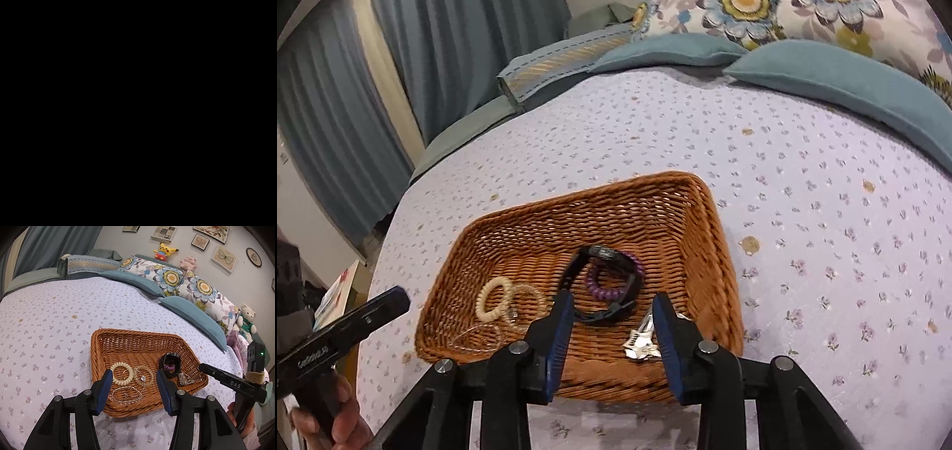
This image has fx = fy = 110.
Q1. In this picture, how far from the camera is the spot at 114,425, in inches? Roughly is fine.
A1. 6in

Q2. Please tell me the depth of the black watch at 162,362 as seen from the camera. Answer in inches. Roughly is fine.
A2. 10in

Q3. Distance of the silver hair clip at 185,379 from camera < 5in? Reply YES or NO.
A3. NO

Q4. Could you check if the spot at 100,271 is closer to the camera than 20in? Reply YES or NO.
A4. NO

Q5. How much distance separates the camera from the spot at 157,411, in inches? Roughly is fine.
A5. 8in

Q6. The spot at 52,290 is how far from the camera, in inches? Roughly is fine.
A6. 16in

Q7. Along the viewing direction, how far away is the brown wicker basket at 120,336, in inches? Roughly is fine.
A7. 10in

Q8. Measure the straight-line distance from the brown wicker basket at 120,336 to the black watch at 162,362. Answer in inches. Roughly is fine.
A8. 5in

